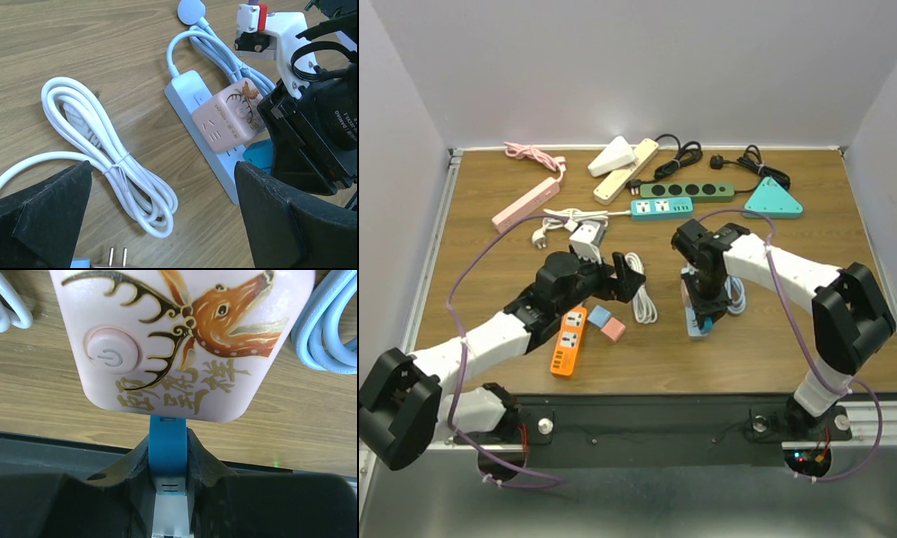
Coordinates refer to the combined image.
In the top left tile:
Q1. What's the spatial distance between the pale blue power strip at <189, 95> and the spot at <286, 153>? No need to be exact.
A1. 13cm

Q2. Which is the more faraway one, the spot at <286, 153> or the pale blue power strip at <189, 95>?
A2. The pale blue power strip at <189, 95>

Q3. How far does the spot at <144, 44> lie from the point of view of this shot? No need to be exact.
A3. 35cm

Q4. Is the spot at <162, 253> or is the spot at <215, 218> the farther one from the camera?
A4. The spot at <215, 218>

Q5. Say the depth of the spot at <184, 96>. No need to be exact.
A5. 32cm

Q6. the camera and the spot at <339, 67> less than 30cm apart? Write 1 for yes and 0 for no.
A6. 0

